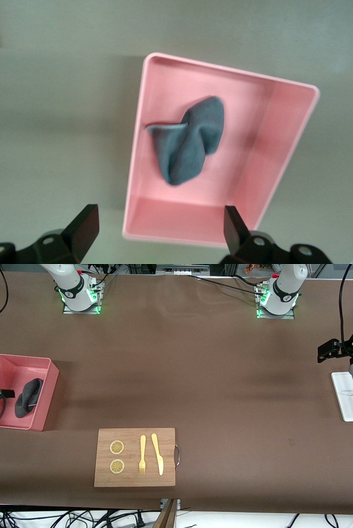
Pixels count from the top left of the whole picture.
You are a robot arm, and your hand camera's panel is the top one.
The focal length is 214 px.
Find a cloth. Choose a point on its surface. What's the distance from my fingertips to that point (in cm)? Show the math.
Where the fingertips would meet: pixel (163, 210), depth ≈ 16.4 cm
Cloth: pixel (190, 140), depth ≈ 37.3 cm
Ahead = object depth − fingertip depth = 37.3 − 16.4 = 20.9 cm
Right of the fingertips ≈ 3.3 cm
Down from the fingertips ≈ -4.6 cm
Distance = √(ahead² + right² + down²) = √(20.9² + 3.3² + (-4.6)²) = 21.7 cm
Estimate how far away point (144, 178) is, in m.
0.46
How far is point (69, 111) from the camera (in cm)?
38.7
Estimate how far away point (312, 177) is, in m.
0.48
